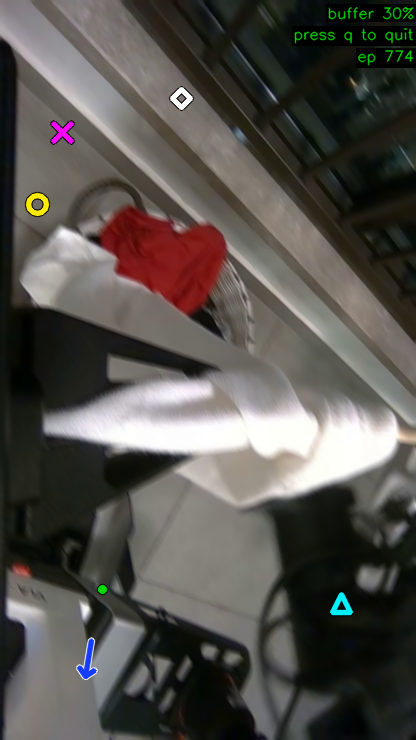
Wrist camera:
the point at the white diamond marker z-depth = 67.7 cm.
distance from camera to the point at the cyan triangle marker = 27.1 cm.
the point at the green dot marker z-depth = 51.9 cm.
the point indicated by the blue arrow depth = 35.7 cm.
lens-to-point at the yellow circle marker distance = 84.3 cm.
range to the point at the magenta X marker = 84.0 cm.
